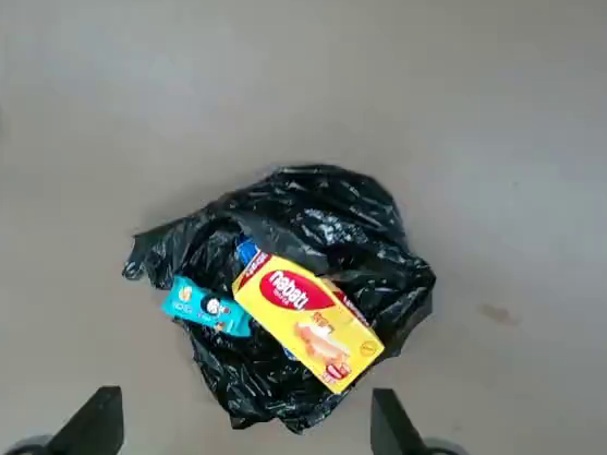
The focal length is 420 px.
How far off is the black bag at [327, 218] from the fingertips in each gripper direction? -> 2.9 in to the right / 2.0 in up / 16.0 in forward
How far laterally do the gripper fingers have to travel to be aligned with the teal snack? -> 4.5 in to the left
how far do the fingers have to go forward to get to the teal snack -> 16.5 in
